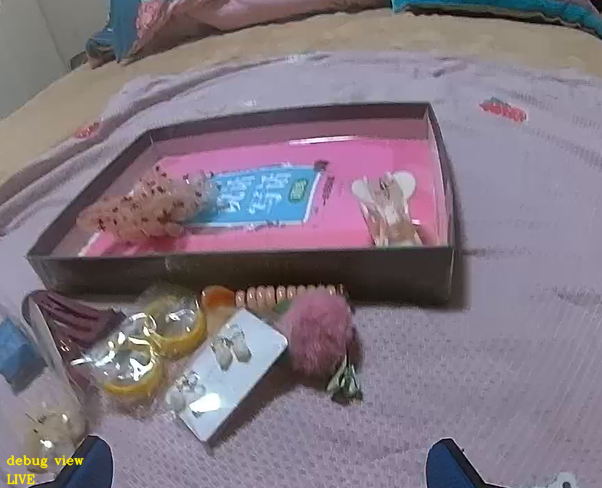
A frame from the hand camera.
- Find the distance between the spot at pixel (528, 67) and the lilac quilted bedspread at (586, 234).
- 46.3 centimeters
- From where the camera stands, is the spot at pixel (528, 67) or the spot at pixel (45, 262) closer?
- the spot at pixel (45, 262)
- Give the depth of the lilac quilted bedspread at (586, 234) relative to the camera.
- 25.1 centimeters
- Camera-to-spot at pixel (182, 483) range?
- 16.8 centimeters
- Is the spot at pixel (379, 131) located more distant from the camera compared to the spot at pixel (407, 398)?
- yes
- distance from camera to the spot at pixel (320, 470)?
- 16.6 centimeters
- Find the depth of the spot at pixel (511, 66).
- 57.5 centimeters
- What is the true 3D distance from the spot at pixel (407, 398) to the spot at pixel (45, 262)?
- 26.6 centimeters
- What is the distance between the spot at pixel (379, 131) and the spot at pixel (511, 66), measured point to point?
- 35.4 centimeters
